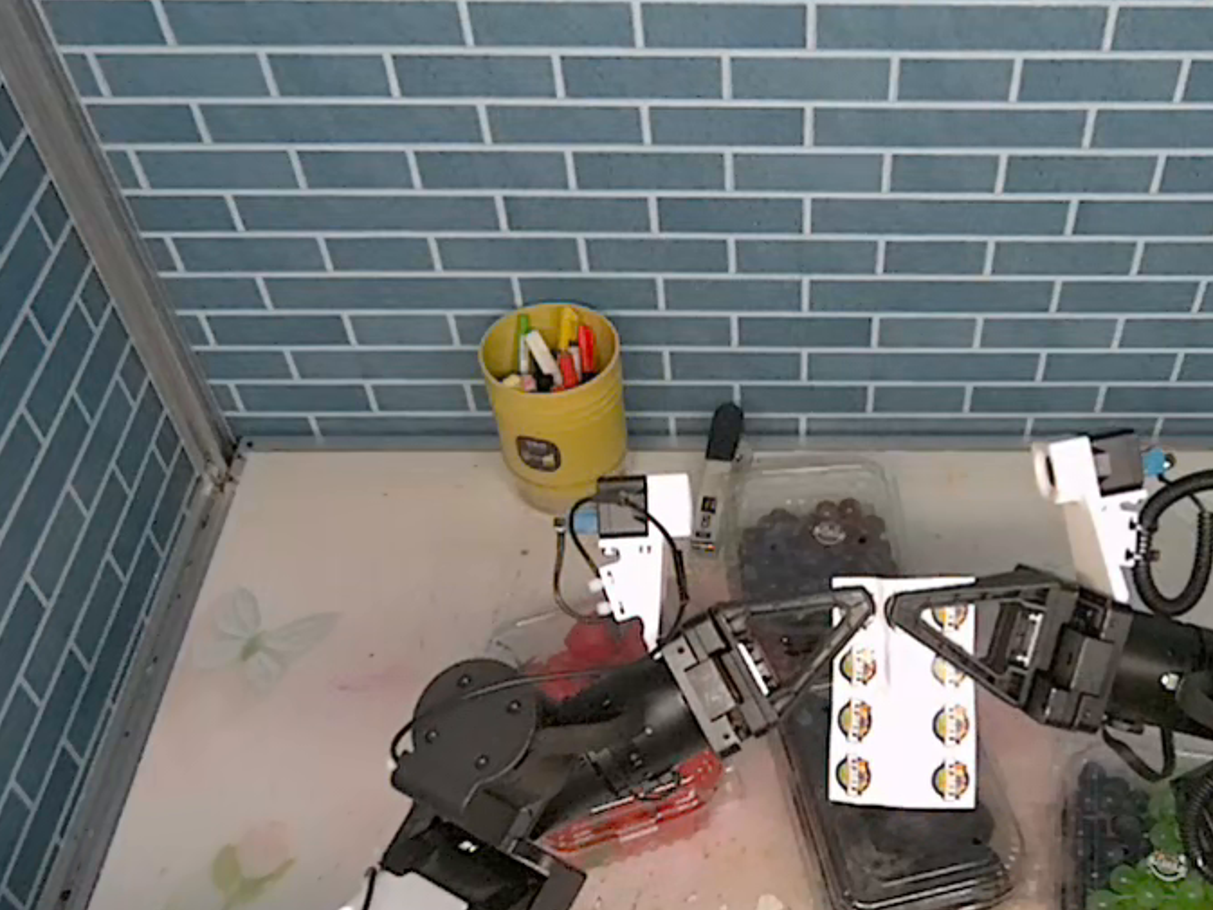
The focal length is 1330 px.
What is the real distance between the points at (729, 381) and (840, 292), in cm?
14.3
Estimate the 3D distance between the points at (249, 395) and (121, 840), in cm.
44.5
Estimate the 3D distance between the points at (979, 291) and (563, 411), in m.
0.375
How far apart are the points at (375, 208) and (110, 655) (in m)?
0.429
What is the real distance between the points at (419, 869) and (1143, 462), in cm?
39.8
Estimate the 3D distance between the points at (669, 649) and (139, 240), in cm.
74.3
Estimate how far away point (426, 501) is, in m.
1.197
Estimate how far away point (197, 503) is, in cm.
125.6
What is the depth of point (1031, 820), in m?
0.985
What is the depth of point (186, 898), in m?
0.948
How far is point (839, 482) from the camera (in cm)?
111.1
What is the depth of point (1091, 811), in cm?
93.0
